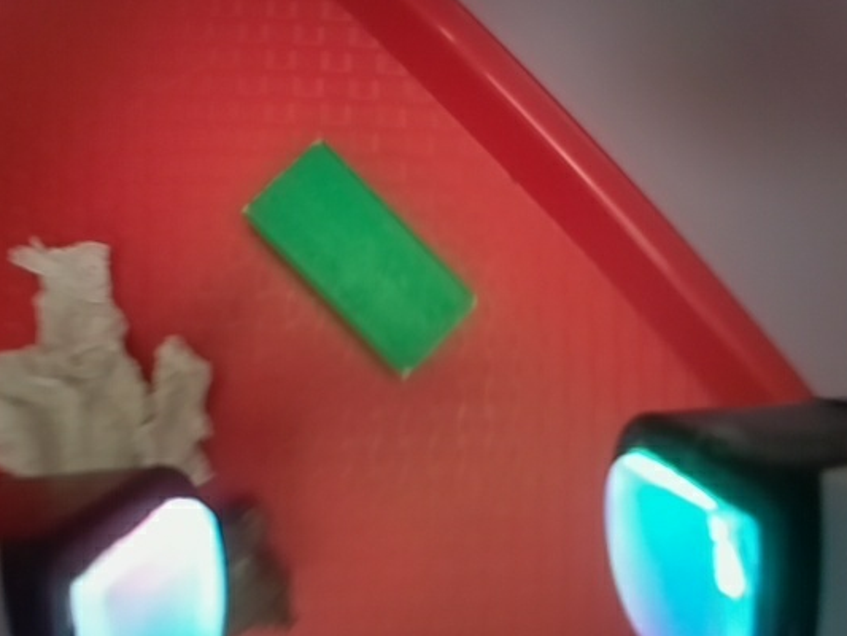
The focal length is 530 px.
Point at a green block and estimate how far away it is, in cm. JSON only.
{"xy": [359, 256], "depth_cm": 13.5}
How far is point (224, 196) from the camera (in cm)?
14.4
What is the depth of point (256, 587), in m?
0.130
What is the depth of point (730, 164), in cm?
15.9
